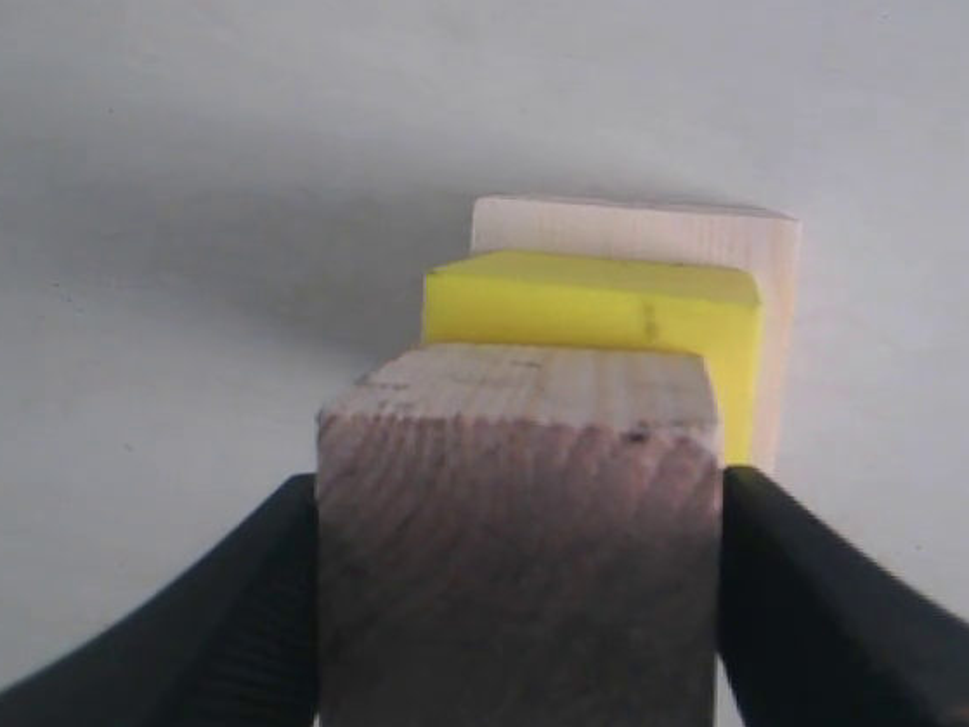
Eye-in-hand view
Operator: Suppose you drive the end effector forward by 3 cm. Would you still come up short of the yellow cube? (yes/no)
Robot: Yes.
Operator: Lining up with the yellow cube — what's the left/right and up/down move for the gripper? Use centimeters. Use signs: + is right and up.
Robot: +0.3, +2.0
